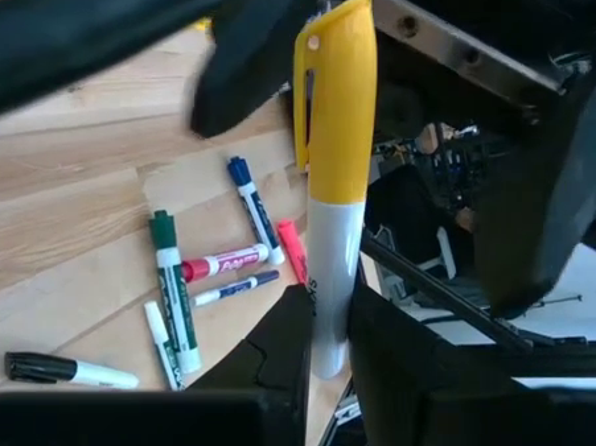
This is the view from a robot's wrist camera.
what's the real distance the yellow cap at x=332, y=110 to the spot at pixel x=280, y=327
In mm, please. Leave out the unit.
42
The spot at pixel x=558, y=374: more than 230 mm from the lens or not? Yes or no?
Yes
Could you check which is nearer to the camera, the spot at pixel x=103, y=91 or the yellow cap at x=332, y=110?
yellow cap at x=332, y=110
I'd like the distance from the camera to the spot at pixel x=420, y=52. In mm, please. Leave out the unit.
136
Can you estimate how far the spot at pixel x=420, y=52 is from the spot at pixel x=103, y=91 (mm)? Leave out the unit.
246
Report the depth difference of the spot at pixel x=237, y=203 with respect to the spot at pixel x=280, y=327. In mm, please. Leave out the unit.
349
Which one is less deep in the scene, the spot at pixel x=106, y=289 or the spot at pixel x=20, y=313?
spot at pixel x=20, y=313
